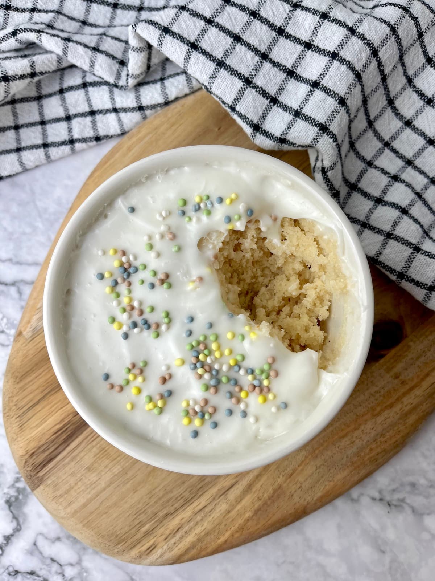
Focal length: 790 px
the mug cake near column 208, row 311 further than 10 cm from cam yes
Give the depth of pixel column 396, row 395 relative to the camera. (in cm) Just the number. 26.9
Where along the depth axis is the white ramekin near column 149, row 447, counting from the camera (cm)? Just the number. 23.8
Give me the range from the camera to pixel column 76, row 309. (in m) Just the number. 0.241
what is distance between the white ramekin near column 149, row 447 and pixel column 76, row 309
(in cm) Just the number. 4.7
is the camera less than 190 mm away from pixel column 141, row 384 no
